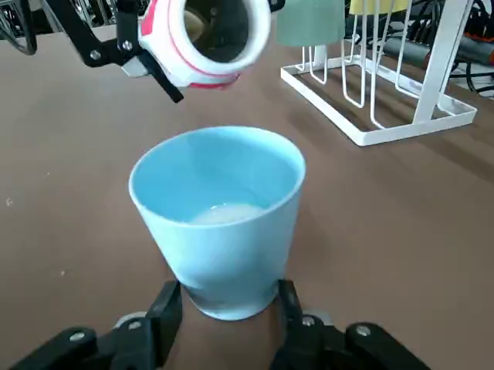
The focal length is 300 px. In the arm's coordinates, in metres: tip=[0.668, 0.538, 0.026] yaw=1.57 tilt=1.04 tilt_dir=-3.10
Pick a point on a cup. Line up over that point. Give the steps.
Cup: at (219, 216)
Where the gripper would land: (235, 309)
Offset right in the image ≈ -0.005 m
Offset up in the image ≈ 0.034 m
Image right, in the arm's axes = (cos(yaw), sin(yaw)) = (cos(1.57), sin(1.57)) = (0.001, 1.000)
Image up, in the arm's axes = (-sin(yaw), cos(yaw)) = (-1.000, 0.001)
Move = offset right × image right + offset up × image up = -0.005 × (0.001, 1.000) + 0.034 × (-1.000, 0.001) = (-0.034, -0.005) m
New position = tip + move = (0.668, 0.538) + (-0.034, -0.005) = (0.634, 0.533) m
Distance to move = √((-0.034)² + (-0.005)²) = 0.034 m
Already lined up (within 0.02 m)? 0.034 ≥ 0.02, so no
